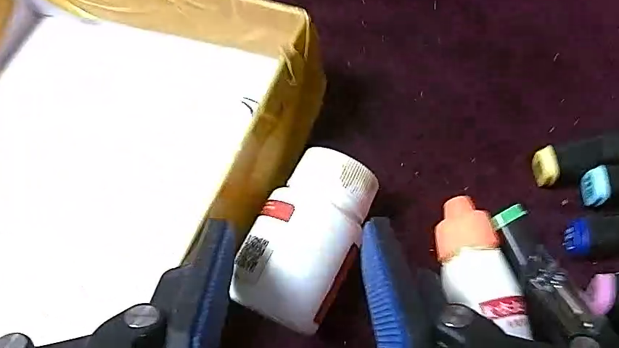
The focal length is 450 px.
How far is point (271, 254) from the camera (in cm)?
12.2
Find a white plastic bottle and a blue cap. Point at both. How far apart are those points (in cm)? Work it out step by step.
White plastic bottle: pixel (295, 256), depth ≈ 12.1 cm
Blue cap: pixel (593, 184), depth ≈ 12.9 cm
Offset in the image plane ≈ 10.6 cm
Depth offset = 12.9 - 12.1 = 0.8 cm
Distance = √(offset in the image plane² + depth offset²) = √(10.6² + 0.8²) = 10.6 cm
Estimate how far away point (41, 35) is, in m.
0.252
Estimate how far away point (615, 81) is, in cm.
15.6
